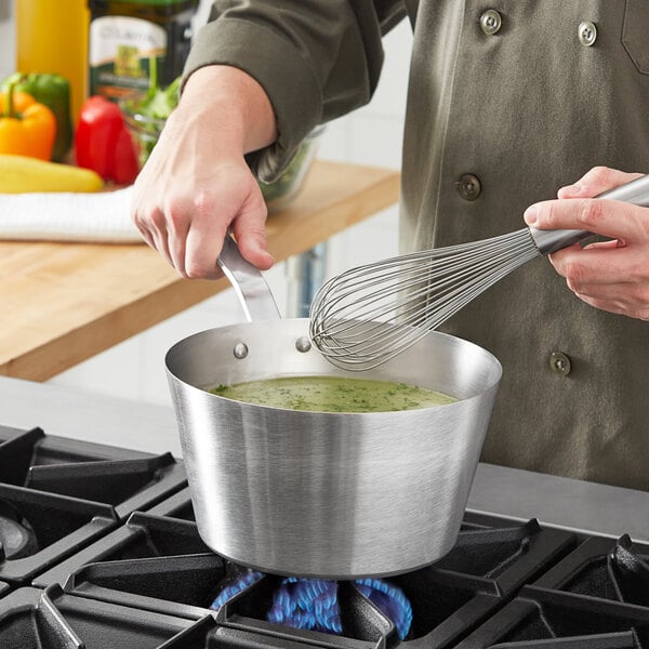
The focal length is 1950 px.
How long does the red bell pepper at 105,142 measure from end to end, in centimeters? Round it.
I'd guess 11 cm.

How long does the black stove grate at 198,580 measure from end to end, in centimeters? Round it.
I'd guess 30 cm.

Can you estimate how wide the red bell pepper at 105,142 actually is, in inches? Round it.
3 in wide.

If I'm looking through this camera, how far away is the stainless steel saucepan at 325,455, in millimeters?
1039 mm, roughly.

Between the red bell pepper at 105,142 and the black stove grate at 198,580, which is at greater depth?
The red bell pepper, I'd say.

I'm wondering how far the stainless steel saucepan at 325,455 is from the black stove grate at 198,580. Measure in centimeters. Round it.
Roughly 16 cm.

